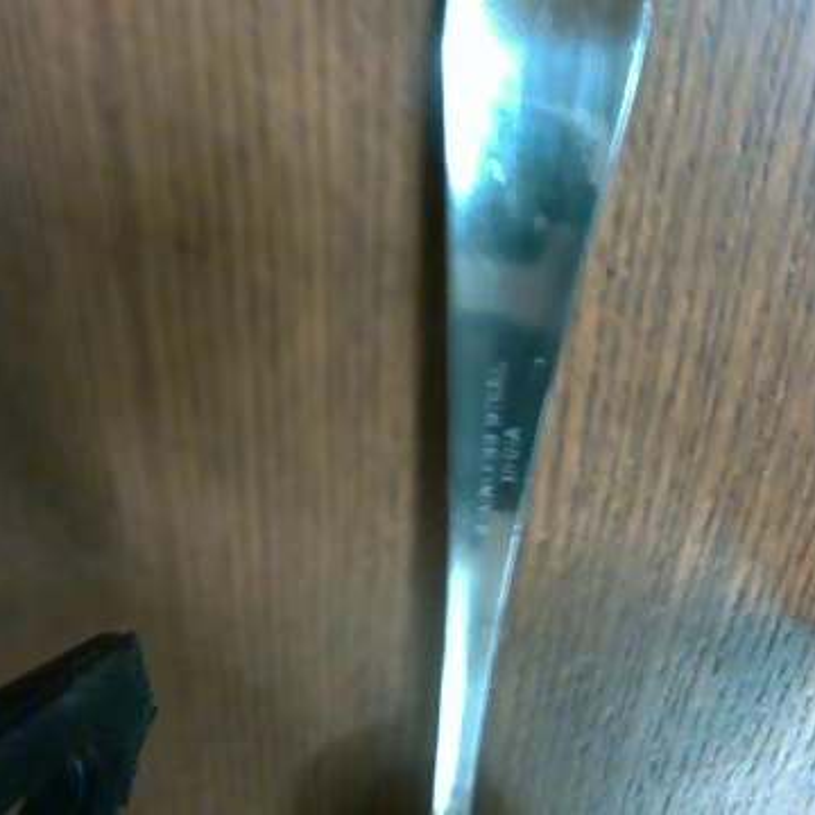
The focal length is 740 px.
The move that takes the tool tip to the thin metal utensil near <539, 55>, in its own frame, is 5 millimeters right, 72 millimeters up and 11 millimeters forward.
